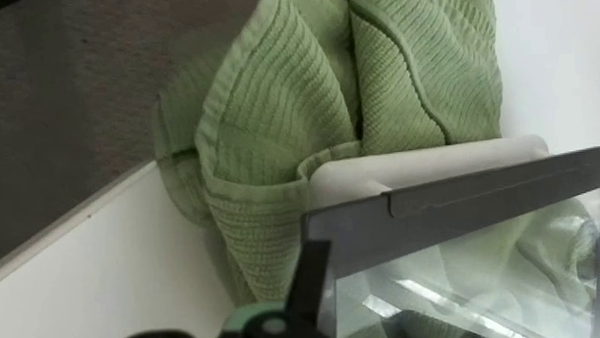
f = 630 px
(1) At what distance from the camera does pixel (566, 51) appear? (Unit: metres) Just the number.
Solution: 0.484
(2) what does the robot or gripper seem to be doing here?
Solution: handling some green fabric
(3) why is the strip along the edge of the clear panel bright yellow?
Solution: it isn't yellow, the strip is dark grey.
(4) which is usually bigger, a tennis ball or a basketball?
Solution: a basketball
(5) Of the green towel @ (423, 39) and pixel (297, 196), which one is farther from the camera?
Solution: green towel @ (423, 39)
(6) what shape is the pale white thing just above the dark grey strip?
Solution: a long bar with rounded ends
